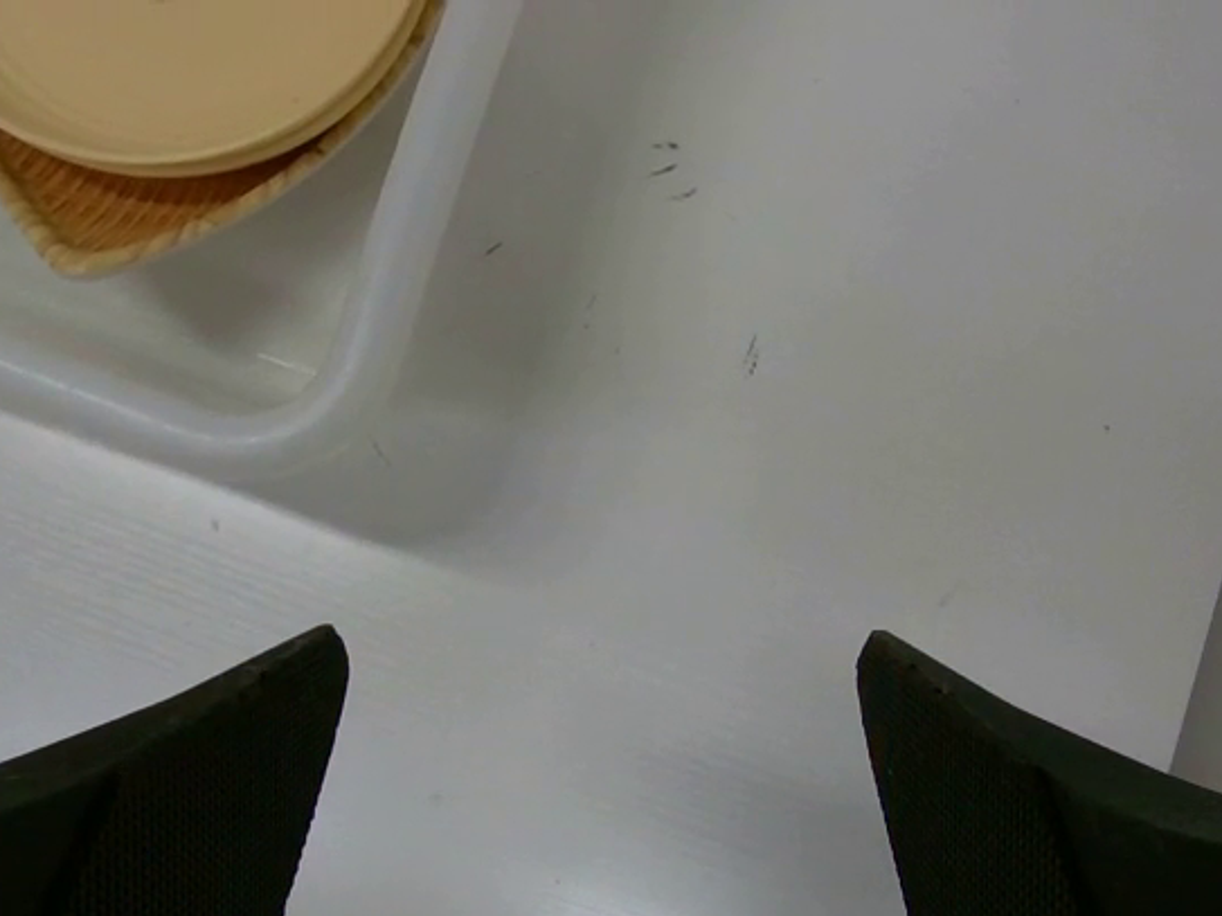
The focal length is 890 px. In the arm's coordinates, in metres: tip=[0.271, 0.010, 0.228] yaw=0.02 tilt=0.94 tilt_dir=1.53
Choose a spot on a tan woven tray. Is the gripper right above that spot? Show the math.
Tan woven tray: at (91, 223)
Where the gripper would land: (579, 616)
Error right in the image ~ -0.175 m
Error up in the image ~ 0.139 m
Image right, in the arm's axes = (cos(yaw), sin(yaw)) = (cos(0.02), sin(0.02)) = (1.000, 0.020)
Image up, in the arm's axes = (-sin(yaw), cos(yaw)) = (-0.020, 1.000)
Move = error right * image right + error up * image up = -0.175 * (1.000, 0.020) + 0.139 * (-0.020, 1.000) = (-0.178, 0.136) m
New position = tip + move = (0.271, 0.010) + (-0.178, 0.136) = (0.093, 0.146) m
Length of the move = sqrt((-0.178)**2 + 0.136**2) = 0.224 m
Lined up (within 0.02 m)? 0.224 >= 0.02, so no
